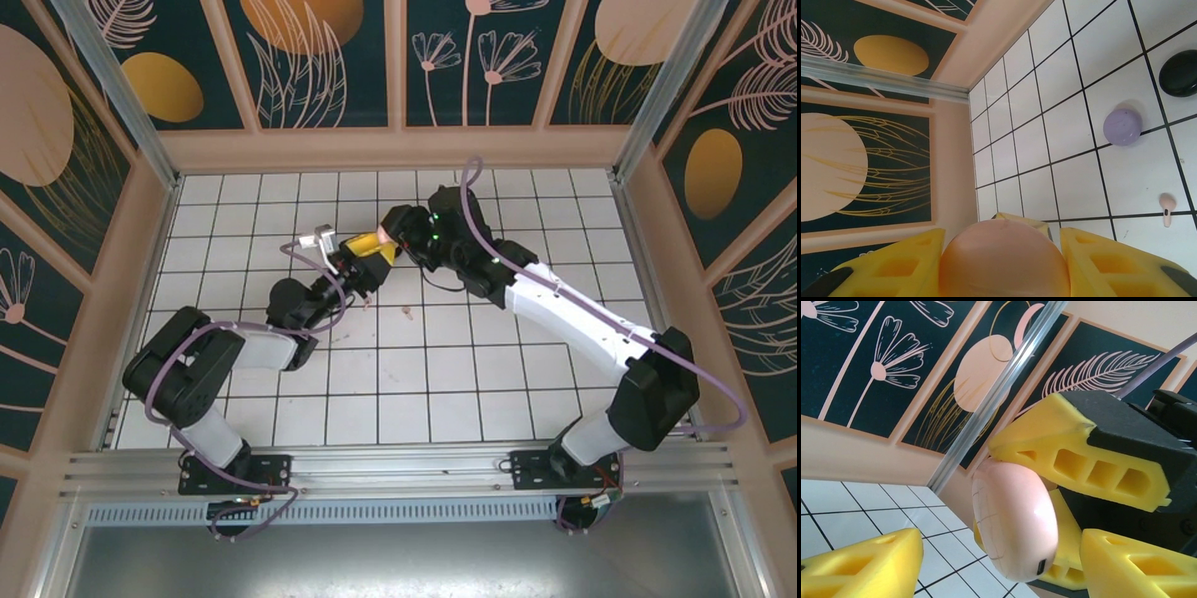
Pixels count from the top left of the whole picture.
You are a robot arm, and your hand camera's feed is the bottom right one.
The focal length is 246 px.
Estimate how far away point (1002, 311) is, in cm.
66.2
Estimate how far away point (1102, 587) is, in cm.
7.8
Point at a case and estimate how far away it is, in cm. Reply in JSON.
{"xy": [1014, 527], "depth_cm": 8.1}
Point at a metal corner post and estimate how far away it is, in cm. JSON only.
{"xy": [987, 406], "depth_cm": 82.6}
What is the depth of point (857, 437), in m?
0.541
